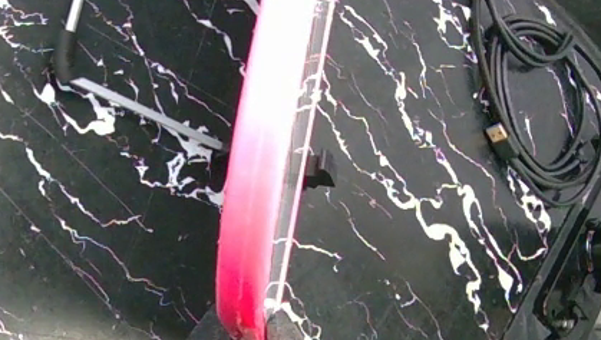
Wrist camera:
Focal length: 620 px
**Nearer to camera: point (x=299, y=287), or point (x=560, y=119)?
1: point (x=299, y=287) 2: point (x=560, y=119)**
1

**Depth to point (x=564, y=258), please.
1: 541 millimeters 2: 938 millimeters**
1

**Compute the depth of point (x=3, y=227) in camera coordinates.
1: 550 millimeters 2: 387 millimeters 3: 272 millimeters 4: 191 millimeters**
3

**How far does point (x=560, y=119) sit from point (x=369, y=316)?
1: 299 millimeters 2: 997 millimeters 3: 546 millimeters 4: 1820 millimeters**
1

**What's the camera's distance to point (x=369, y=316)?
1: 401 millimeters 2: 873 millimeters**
1

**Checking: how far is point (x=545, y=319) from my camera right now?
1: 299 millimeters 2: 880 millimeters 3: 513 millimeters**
3

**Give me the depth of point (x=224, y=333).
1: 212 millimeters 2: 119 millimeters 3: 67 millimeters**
2

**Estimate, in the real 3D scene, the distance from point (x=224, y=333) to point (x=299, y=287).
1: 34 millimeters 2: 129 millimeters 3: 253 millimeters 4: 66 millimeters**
3

